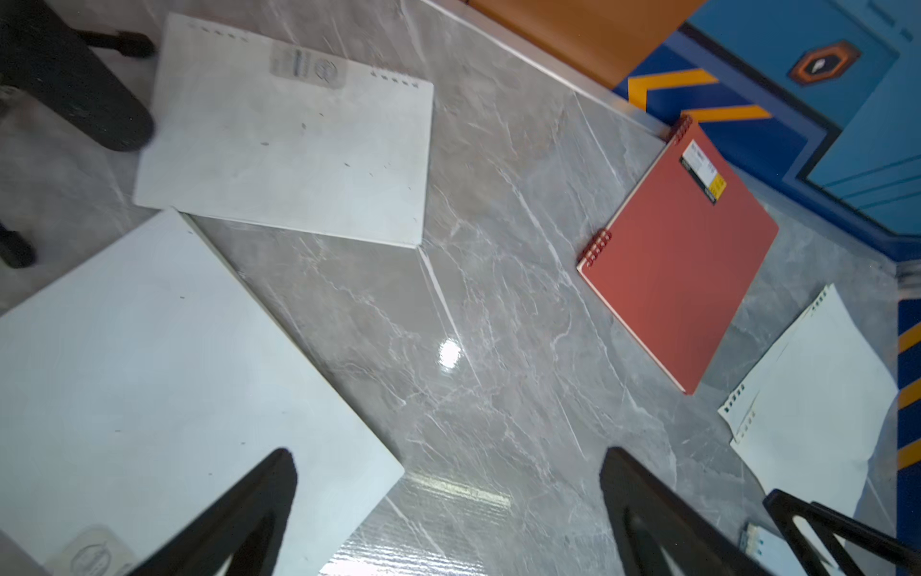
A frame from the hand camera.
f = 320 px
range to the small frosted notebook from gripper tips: 27.9 centimetres.
